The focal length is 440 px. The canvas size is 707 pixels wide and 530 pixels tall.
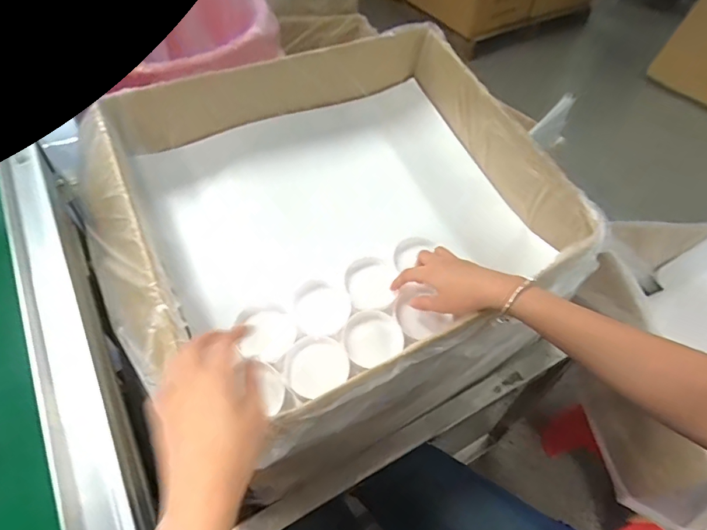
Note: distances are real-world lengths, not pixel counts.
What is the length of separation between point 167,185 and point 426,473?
0.553 metres

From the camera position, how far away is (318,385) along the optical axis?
1.715 ft

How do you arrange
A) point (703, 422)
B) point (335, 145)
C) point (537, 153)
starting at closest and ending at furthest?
point (703, 422)
point (537, 153)
point (335, 145)

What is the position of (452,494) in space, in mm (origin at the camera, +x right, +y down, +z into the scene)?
(120, 277, 531)

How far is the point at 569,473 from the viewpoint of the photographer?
106.9cm

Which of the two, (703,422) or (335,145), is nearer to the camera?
(703,422)

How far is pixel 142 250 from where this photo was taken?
47.1 centimetres

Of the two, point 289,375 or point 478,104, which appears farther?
point 478,104

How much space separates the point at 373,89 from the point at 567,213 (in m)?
0.404

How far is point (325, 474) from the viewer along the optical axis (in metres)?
0.532

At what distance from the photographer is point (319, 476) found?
52.8 centimetres

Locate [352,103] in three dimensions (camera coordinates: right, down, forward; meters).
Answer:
(-0.001, -0.274, 0.745)

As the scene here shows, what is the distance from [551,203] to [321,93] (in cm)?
39.4

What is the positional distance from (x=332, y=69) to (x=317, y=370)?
46.4 centimetres

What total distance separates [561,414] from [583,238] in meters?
0.716

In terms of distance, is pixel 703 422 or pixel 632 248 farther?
pixel 632 248

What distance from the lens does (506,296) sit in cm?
46.0

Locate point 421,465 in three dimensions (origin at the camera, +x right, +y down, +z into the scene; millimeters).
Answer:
(87, 257, 564)

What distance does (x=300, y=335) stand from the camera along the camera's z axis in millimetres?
562

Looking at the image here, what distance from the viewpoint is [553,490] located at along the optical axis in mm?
1064

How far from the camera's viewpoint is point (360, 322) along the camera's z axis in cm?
59.0

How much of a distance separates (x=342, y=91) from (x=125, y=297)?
1.562ft

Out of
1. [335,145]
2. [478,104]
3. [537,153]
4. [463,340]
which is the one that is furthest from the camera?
[335,145]
